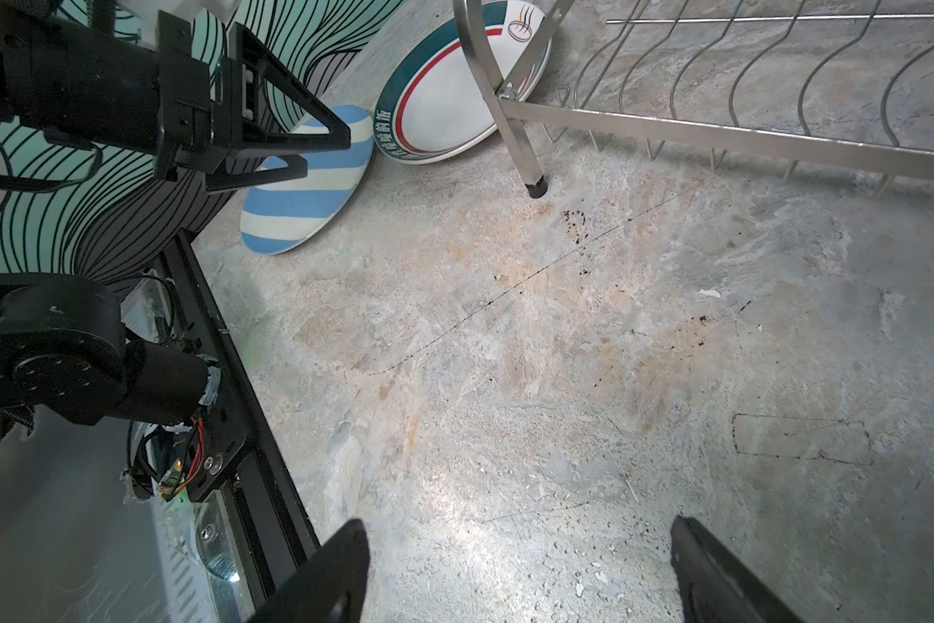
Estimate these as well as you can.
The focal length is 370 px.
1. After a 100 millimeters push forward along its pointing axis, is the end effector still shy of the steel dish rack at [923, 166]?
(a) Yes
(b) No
b
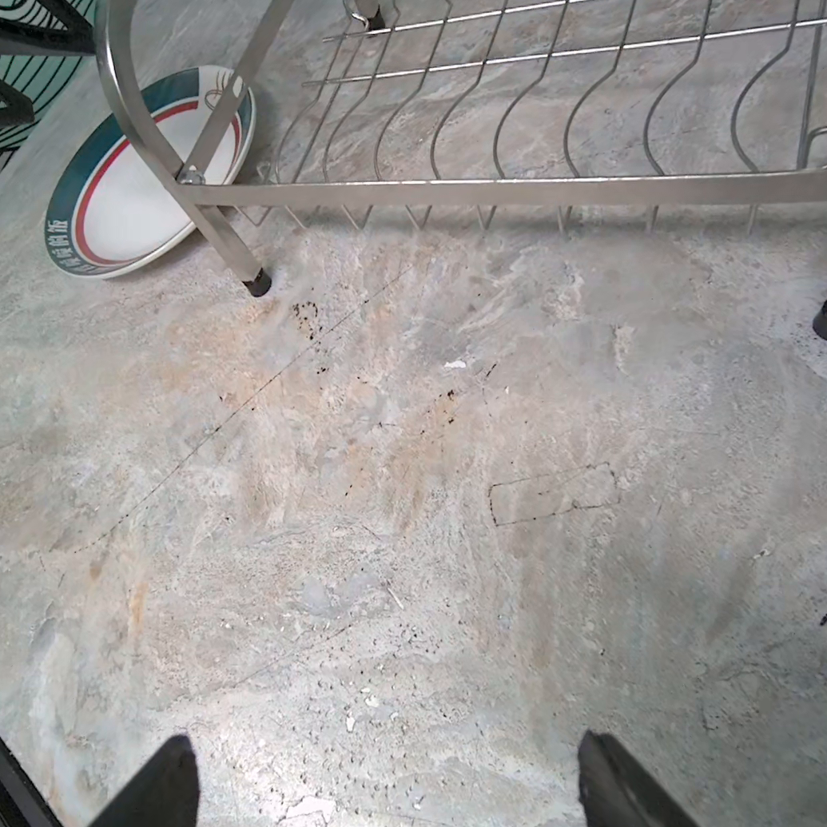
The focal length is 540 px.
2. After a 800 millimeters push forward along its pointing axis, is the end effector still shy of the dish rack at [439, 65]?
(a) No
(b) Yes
a
